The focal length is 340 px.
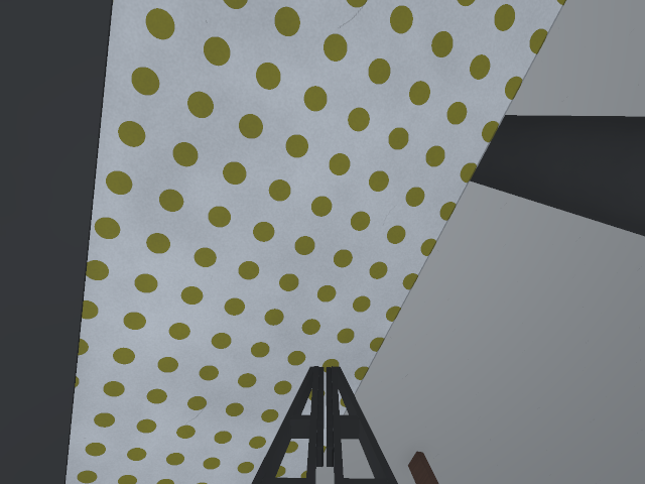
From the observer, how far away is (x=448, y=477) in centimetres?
152.3

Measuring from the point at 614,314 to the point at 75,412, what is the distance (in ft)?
5.77

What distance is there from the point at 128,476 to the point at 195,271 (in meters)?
0.11

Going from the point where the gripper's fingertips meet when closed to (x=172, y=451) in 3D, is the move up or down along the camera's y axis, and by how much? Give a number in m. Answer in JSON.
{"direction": "down", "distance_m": 0.046}

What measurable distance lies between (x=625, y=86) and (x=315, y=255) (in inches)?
53.33

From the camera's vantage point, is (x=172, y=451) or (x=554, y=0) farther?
(x=172, y=451)

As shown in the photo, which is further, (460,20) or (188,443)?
(188,443)

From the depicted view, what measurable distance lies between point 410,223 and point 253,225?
0.204 feet

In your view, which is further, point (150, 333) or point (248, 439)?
point (248, 439)

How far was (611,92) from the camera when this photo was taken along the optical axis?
1.03 m

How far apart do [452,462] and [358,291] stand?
1.72m

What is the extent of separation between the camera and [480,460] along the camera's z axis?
4.992 ft

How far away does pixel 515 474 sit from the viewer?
160.7cm

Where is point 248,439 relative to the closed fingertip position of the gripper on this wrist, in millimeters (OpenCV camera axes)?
(-36, 44, 34)

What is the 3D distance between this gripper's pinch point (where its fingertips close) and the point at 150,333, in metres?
0.07

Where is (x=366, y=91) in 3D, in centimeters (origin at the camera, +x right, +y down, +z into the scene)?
(1.5, -5.2, 11.8)

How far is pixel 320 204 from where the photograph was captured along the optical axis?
12.9 centimetres

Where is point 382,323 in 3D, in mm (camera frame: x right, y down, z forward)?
(27, 36, 154)

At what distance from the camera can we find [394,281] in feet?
0.48

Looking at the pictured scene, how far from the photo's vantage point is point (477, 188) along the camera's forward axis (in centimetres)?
105.4

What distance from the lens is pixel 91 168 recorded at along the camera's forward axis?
11.0cm

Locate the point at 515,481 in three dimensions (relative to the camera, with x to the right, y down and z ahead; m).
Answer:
(0.911, 1.130, 1.627)

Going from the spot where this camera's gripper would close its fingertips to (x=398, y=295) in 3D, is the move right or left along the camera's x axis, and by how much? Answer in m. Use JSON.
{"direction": "right", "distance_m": 0.032}

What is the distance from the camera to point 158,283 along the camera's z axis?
0.422 ft

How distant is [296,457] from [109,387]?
9.4 cm
